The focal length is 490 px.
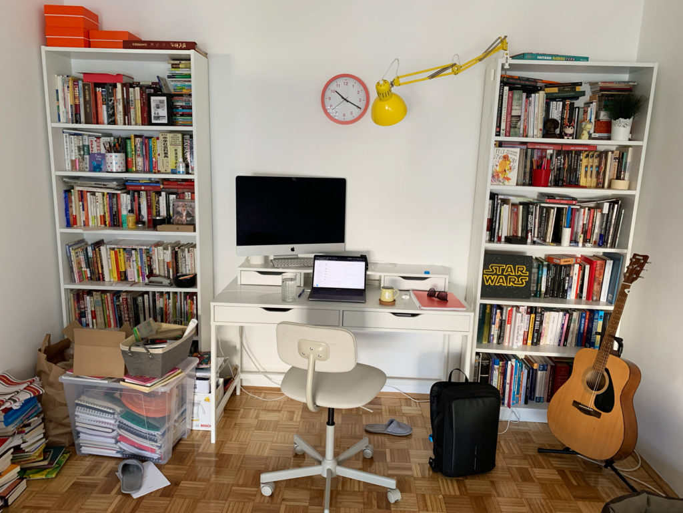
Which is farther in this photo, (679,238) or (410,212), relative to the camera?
(410,212)

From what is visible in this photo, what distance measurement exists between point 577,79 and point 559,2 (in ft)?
1.39

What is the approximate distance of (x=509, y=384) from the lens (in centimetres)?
282

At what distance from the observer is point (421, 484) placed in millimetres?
2273

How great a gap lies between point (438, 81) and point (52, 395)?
2.62m

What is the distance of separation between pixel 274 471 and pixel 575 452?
1.51 m

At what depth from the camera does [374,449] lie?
2.54 metres

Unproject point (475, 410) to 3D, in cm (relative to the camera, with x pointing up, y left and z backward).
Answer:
(-71, -62, -227)

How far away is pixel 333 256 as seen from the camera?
2.65 meters

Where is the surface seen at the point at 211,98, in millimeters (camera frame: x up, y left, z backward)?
(917, 754, -2836)

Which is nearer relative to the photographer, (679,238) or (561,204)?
(679,238)

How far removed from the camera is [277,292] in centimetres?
263

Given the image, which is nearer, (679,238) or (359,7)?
(679,238)

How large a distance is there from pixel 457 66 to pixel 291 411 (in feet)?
6.85

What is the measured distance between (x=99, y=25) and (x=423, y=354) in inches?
107

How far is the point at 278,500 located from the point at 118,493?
2.32 feet

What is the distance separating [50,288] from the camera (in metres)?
2.77

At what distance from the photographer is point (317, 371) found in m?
1.98

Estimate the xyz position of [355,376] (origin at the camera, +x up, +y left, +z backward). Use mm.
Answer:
(-536, -64, -2186)

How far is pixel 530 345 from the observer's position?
282 centimetres

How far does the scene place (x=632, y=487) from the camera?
2.27 meters
